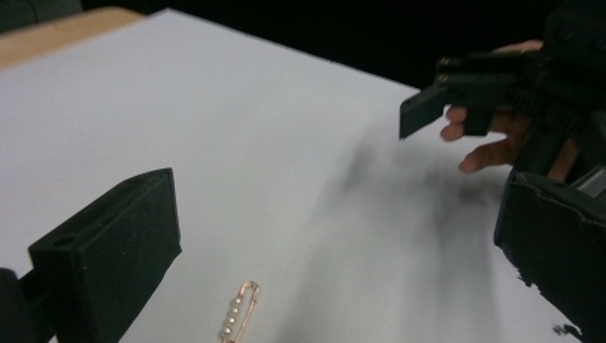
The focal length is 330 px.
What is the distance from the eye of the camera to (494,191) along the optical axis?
0.964ft

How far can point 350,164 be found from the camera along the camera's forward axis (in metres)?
0.285

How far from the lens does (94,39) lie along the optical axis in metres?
0.370

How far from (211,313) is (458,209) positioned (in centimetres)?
20.8

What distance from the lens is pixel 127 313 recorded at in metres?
0.067

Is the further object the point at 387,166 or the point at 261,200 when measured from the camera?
the point at 387,166

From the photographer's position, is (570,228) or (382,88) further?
(382,88)

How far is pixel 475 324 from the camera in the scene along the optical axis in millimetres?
194

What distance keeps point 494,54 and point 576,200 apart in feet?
0.624

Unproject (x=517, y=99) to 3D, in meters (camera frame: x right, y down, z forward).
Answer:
(0.139, -0.047, 0.207)

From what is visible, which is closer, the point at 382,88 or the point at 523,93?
the point at 523,93

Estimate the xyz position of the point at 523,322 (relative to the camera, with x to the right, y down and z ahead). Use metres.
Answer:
(0.138, 0.095, 0.201)

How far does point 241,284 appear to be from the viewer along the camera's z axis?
0.187 metres

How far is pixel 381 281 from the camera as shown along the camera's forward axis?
205 mm

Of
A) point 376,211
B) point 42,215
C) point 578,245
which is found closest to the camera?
point 578,245

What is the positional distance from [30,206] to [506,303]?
307mm

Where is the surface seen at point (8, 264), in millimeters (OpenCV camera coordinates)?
(-155, 49, 171)

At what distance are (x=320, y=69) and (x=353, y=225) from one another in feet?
0.826

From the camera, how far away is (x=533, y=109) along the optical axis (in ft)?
0.663

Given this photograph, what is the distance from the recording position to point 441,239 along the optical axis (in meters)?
0.240

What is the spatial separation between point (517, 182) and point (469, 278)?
0.168 metres

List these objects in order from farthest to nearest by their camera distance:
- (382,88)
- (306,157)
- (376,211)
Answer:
(382,88), (306,157), (376,211)
